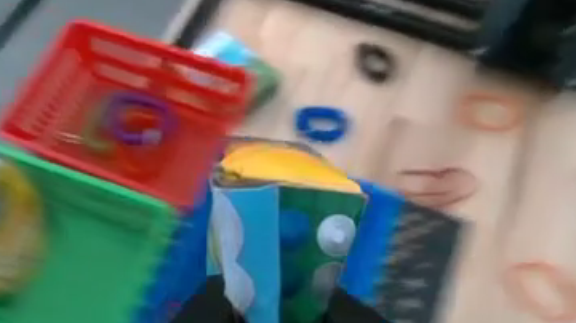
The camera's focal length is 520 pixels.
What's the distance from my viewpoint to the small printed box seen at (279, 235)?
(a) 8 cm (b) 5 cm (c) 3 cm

(a)

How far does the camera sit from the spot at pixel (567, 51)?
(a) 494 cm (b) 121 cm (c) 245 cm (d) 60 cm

(d)

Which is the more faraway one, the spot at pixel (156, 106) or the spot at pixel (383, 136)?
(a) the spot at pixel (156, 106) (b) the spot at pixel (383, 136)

(b)

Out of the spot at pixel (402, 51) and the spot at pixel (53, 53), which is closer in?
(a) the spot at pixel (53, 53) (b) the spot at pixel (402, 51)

(a)

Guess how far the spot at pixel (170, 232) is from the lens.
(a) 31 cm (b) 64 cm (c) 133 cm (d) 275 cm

(a)

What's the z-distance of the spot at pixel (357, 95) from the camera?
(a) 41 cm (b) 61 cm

(b)

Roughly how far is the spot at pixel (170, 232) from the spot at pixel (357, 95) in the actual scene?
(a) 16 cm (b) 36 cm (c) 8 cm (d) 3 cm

(b)

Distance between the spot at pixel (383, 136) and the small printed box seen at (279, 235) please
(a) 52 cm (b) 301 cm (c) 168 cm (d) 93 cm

(a)

